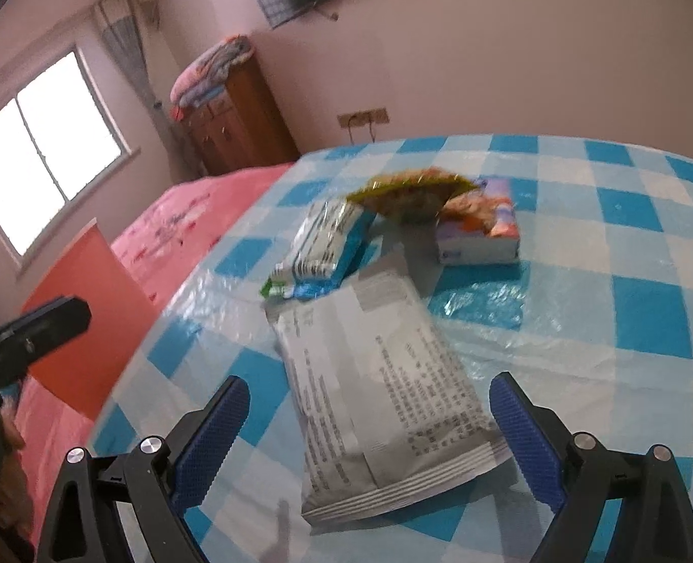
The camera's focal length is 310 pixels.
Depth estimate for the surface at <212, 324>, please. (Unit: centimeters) 24.5 centimeters.
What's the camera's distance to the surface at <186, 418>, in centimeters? 8.1 centimeters.
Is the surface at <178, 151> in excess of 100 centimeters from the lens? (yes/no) Yes.
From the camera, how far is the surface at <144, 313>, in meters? 0.313 meters.
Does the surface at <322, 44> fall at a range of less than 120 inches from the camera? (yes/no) Yes.
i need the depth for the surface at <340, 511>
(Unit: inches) 4.1 inches.
